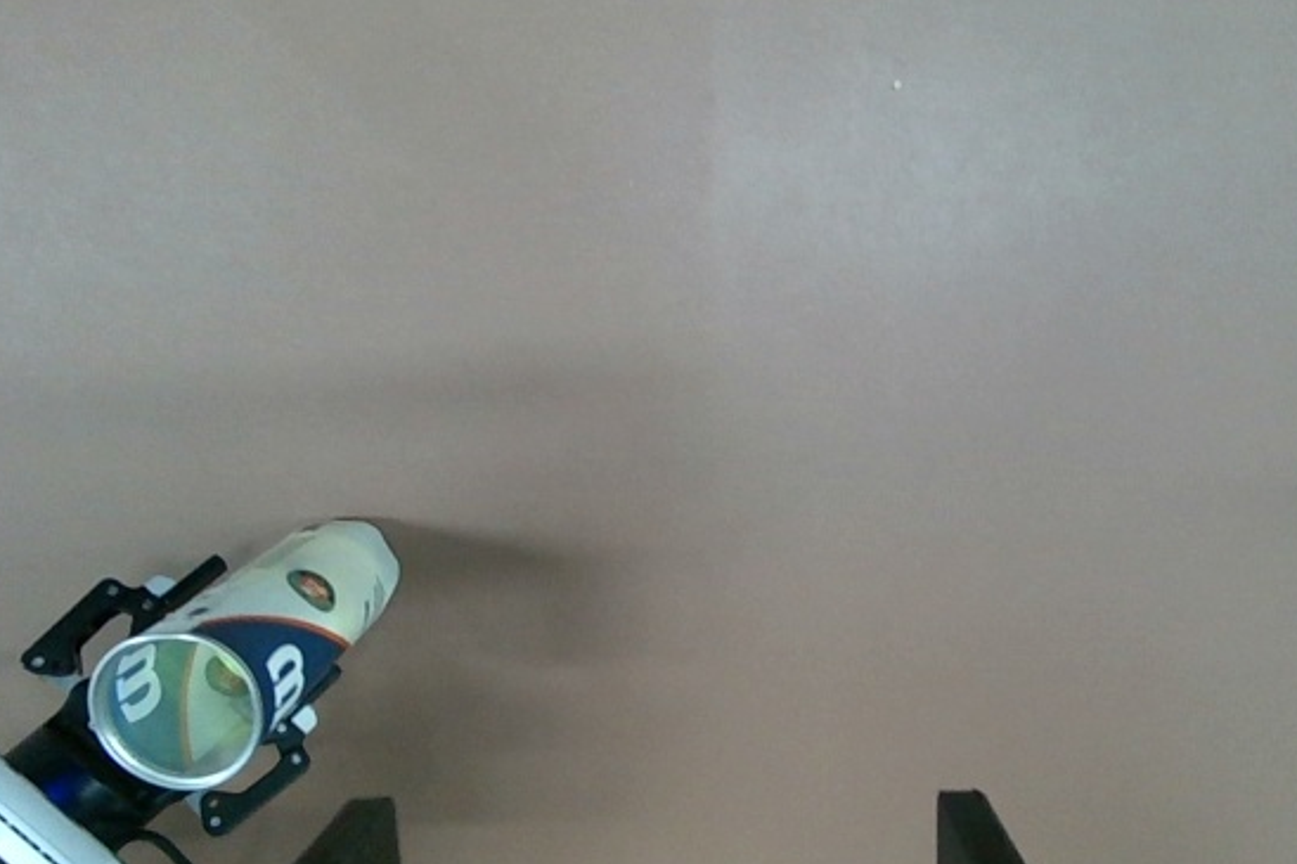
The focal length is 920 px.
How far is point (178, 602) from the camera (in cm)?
54.2
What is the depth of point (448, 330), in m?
0.574
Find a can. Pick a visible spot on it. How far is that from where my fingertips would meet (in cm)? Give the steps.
Where the fingertips would meet: pixel (669, 808), depth ≈ 16.4 cm
Can: pixel (190, 694), depth ≈ 45.9 cm
Ahead = object depth - fingertip depth = 45.9 - 16.4 = 29.5 cm
Right of the fingertips ≈ -26.2 cm
Down from the fingertips ≈ 5.2 cm
Straight-line distance = √(ahead² + right² + down²) = √(29.5² + (-26.2)² + 5.2²) = 39.8 cm
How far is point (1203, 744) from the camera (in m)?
0.656
